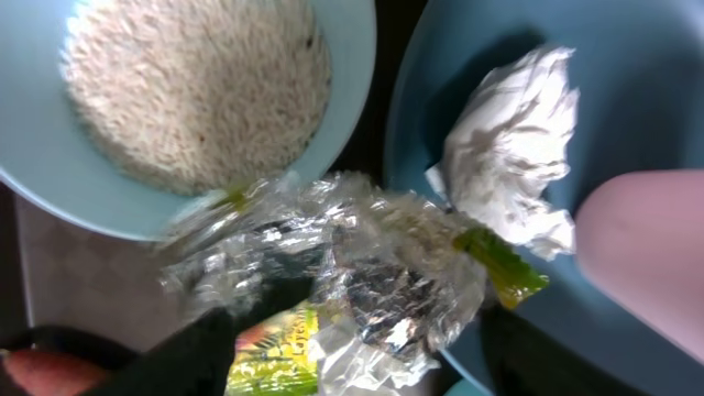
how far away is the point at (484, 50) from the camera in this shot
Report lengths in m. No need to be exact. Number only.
0.14
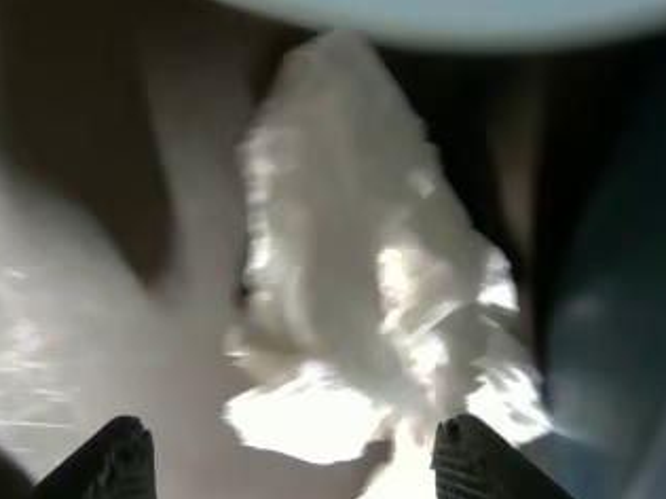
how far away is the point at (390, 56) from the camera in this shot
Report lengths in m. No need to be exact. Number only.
0.10
